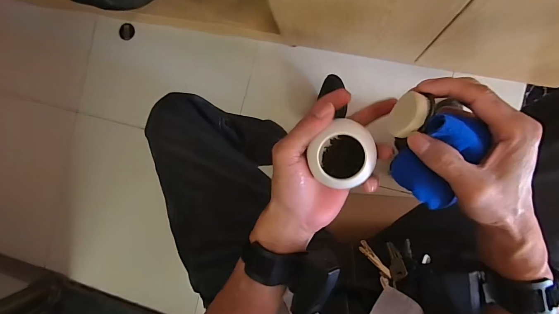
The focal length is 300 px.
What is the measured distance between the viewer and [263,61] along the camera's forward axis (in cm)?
97.5

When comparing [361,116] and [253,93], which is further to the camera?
[253,93]

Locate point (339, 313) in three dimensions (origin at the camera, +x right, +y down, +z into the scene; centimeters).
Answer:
(7.3, 19.0, 36.6)

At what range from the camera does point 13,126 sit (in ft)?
4.446

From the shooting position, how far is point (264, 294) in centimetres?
30.8

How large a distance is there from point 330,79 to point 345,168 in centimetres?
65.2

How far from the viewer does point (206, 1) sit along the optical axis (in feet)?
3.135

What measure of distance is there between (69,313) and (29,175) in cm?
74.3

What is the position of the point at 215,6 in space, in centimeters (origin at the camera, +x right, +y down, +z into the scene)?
(-20.3, -47.7, 95.8)

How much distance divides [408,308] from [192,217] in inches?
12.31

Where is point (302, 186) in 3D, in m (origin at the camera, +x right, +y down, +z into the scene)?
(0.021, 0.027, 0.282)

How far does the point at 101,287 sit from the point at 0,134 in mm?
846

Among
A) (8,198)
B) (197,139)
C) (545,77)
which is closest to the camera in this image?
(197,139)

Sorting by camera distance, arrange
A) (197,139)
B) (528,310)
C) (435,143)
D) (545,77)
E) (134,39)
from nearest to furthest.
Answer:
(435,143), (528,310), (197,139), (545,77), (134,39)

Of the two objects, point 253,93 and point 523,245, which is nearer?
point 523,245

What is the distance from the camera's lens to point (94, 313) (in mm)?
1040

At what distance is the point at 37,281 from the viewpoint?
978 mm

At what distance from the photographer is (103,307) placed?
1.044m

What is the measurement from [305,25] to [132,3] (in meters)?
0.546

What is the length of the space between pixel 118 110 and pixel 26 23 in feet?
2.755

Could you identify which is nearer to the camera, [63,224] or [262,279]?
[262,279]

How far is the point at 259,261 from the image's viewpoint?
0.985ft

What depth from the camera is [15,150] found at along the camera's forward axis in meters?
1.344
